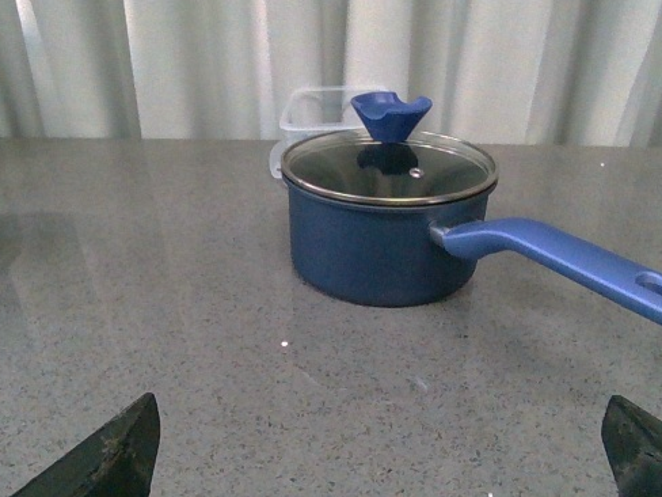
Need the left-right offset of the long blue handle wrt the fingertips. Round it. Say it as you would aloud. five inches right
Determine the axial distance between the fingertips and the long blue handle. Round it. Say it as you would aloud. seven inches
